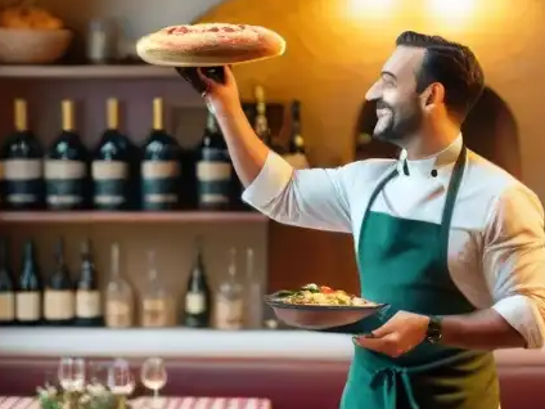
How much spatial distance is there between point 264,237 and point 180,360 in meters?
0.73

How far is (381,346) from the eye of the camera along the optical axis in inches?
108

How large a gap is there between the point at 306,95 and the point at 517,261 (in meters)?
3.33

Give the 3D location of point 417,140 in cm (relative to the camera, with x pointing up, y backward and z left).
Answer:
(13, -300, -30)

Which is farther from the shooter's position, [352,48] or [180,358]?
[352,48]

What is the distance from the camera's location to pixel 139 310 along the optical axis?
5.71 meters

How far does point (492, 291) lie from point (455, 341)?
0.64 feet

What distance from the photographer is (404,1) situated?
6.21m

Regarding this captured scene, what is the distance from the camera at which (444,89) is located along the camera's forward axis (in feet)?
9.82

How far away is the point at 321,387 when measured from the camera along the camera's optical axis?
16.5ft

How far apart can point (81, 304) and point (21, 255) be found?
1.09 ft

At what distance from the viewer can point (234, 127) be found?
10.2 feet

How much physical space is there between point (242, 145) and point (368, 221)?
1.06 ft

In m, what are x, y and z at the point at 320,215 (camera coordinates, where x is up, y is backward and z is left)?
(-0.02, -3.27, -0.11)

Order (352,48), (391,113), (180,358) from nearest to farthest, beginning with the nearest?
(391,113), (180,358), (352,48)

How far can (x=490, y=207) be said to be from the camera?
292 centimetres

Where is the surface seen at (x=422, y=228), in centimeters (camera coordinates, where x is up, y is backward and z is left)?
(-5, -298, -31)

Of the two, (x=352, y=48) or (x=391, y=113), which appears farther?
(x=352, y=48)

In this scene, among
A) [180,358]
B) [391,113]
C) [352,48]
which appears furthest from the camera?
[352,48]

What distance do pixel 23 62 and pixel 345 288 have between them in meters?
1.67

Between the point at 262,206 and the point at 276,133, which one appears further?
the point at 276,133

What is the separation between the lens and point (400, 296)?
2990 mm

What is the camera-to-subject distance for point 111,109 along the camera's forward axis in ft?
17.9
